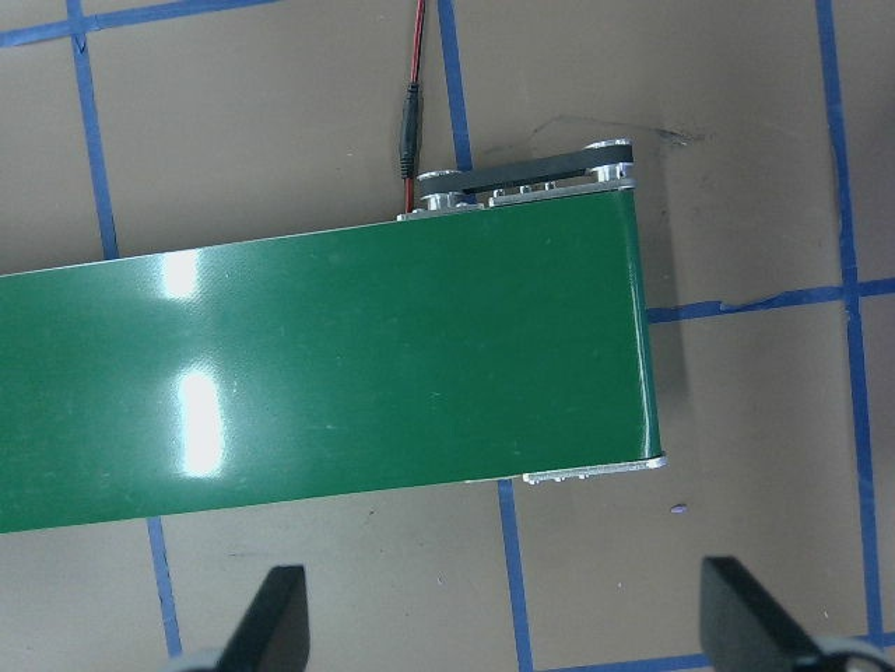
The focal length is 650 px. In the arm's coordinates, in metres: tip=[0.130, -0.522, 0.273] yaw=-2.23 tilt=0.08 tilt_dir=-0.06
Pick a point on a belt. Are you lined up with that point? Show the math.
Belt: at (322, 378)
Spot straight below the gripper: (491, 431)
Offset right in the picture ~ -0.095 m
Offset up in the picture ~ 0.031 m
Picture right, in the arm's axes = (cos(yaw), sin(yaw)) = (cos(-2.23), sin(-2.23)) = (-0.612, -0.790)
Picture up, in the arm's axes = (-sin(yaw), cos(yaw)) = (0.790, -0.612)
Move = offset right * picture right + offset up * picture up = -0.095 * (-0.612, -0.790) + 0.031 * (0.790, -0.612) = (0.083, 0.056) m
Target = tip + move = (0.130, -0.522) + (0.083, 0.056) = (0.213, -0.466) m
Distance to move = sqrt(0.083**2 + 0.056**2) = 0.100 m
Lined up (within 0.02 m)? 0.100 >= 0.02, so no
